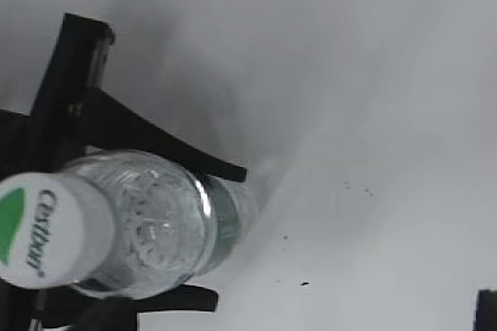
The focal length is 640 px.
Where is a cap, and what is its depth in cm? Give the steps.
Position in the image: (41, 230)
Opposite edges: (46, 173), (46, 288)
Span in pixels = 288 - 173 = 115 px
True span ≈ 3.0 cm
Depth = focal length · true span / span in pixels = 640 · 3.0 / 115 = 16.7 cm
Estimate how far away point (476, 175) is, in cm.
32.5
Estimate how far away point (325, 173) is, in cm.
33.5
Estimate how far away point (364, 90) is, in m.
0.328
